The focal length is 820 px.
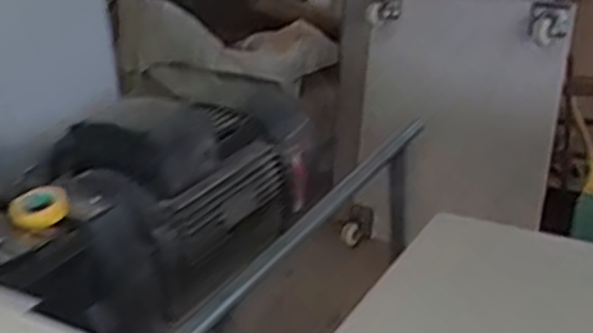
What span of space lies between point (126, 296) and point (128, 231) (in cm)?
7.7

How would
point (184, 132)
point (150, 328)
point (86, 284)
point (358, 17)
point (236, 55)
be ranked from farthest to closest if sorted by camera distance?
point (236, 55)
point (358, 17)
point (184, 132)
point (150, 328)
point (86, 284)

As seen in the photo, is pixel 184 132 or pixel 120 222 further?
pixel 184 132

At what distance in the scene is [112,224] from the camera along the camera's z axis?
2.986 feet

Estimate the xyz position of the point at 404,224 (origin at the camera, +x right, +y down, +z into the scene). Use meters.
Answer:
(0.183, 0.099, 1.386)

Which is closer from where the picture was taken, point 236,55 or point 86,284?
point 86,284

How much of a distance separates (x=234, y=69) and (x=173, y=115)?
177.2cm

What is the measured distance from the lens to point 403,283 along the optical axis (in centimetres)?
113.8

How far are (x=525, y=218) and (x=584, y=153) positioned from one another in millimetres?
256

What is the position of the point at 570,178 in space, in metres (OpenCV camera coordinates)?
(0.817, 0.037, 2.466)

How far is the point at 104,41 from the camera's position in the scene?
1331 mm

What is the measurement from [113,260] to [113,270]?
0.040ft

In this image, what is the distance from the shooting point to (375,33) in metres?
2.441

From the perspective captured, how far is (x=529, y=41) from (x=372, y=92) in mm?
546

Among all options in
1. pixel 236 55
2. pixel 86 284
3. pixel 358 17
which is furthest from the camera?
pixel 236 55

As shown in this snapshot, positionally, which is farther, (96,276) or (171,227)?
(171,227)

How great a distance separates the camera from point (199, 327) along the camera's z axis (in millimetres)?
844

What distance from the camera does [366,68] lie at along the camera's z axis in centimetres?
247.9

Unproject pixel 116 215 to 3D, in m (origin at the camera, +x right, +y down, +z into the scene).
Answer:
(-0.203, 0.056, 0.914)

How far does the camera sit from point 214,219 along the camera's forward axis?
3.533 ft

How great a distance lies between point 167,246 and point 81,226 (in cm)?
15.3

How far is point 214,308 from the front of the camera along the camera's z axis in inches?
33.92

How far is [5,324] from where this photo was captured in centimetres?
64.6
